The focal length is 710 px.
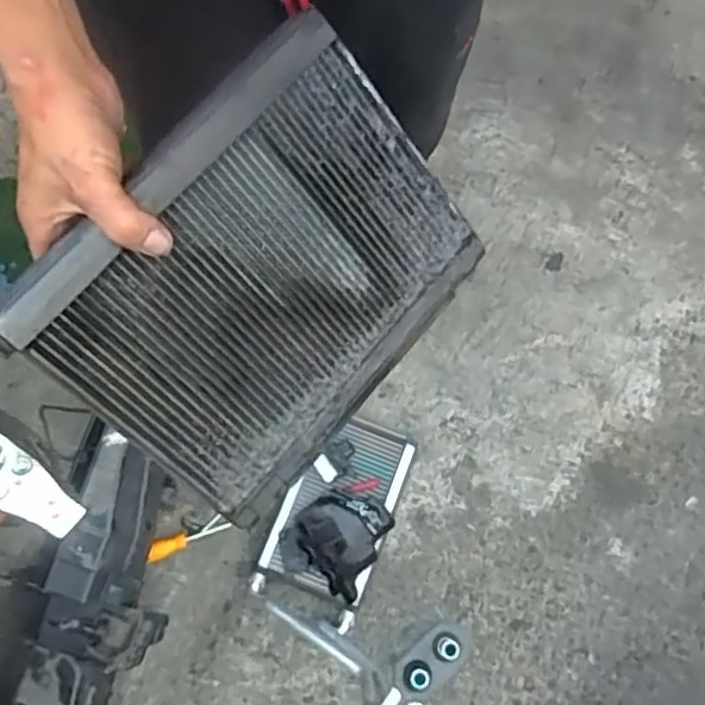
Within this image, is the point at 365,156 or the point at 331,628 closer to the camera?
the point at 365,156

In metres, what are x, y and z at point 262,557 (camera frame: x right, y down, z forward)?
(-0.126, 0.289, 1.004)

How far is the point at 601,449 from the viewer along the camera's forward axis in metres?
1.112

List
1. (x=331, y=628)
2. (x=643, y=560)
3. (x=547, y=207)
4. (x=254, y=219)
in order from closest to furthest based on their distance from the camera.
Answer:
(x=254, y=219), (x=331, y=628), (x=643, y=560), (x=547, y=207)

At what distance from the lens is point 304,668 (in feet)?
3.245

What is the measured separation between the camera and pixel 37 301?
0.405 m

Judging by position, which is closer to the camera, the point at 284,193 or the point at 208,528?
the point at 284,193

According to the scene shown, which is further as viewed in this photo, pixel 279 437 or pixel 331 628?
pixel 331 628

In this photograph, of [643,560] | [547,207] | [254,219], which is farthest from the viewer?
[547,207]

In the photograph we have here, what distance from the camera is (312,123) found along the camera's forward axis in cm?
47.8

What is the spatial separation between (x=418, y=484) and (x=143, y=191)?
75.0 centimetres

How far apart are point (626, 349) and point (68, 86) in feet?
3.249

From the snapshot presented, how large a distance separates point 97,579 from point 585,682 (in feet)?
2.233

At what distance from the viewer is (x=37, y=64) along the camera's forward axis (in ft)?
1.245

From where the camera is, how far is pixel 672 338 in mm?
1172

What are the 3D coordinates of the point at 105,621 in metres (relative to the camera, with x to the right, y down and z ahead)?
(-0.289, 0.314, 0.834)

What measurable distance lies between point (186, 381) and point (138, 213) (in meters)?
0.114

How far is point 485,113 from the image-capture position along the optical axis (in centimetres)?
126.3

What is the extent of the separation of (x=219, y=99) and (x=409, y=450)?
0.706 metres

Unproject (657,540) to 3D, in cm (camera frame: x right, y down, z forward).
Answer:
(45.6, 28.0, 106.6)

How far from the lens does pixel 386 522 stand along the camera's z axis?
39.93 inches

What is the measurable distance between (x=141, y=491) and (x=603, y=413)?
0.706m

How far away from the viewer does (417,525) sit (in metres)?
1.057
